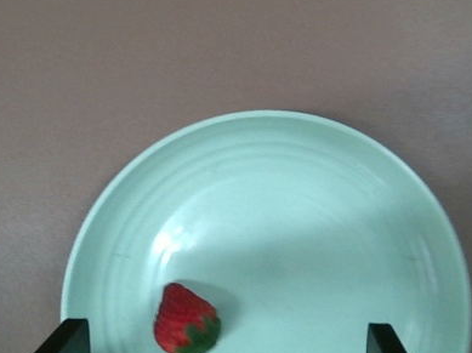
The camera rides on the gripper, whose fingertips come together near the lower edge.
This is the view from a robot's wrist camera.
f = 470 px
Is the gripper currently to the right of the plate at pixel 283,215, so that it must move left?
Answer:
no
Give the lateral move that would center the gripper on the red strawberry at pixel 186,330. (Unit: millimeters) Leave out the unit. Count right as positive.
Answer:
-24
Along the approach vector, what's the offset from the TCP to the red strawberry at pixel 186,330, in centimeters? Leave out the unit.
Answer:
5.3
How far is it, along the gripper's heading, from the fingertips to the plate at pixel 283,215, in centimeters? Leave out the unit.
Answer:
8.8
